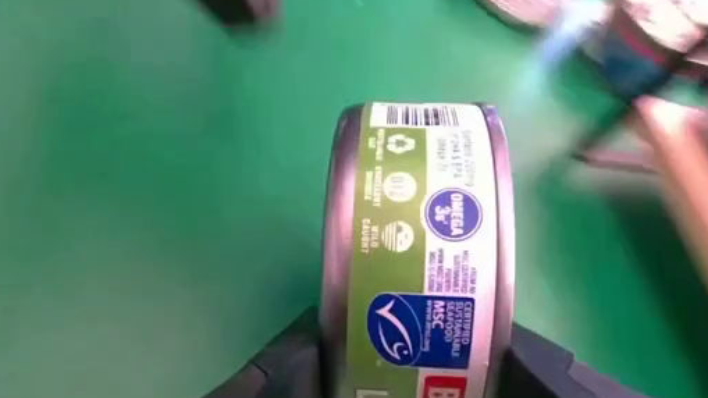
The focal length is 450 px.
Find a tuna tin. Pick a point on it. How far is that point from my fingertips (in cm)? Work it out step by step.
Where the fingertips would meet: pixel (404, 322), depth ≈ 10.9 cm
Tuna tin: pixel (422, 266), depth ≈ 8.0 cm
Ahead = object depth - fingertip depth = 8.0 - 10.9 = -2.9 cm
Right of the fingertips ≈ 0.0 cm
Down from the fingertips ≈ -1.5 cm
Total distance = sqrt(ahead^2 + right^2 + down^2) = sqrt((-2.9)^2 + 0.0^2 + (-1.5)^2) = 3.3 cm
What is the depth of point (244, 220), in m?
0.17
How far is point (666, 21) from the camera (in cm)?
30.4
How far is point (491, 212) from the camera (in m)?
0.08
